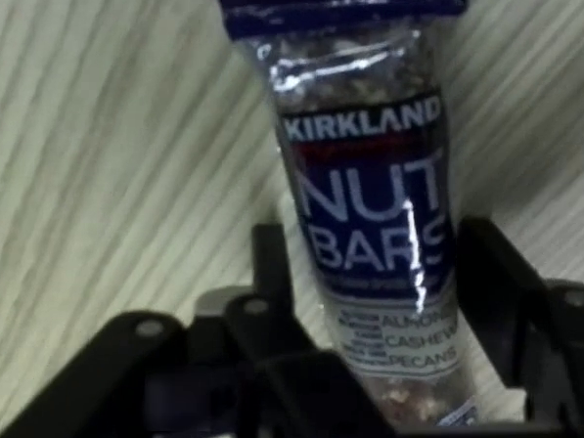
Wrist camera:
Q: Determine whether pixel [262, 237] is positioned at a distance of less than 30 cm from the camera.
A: yes
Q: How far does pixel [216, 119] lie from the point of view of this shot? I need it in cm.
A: Looks like 15.7 cm.
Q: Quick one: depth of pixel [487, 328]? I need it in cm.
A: Close to 15.1 cm.
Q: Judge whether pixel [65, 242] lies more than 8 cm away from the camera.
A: yes
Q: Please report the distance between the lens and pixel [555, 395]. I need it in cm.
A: The depth is 11.0 cm.
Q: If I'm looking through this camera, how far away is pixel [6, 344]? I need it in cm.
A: About 19.3 cm.
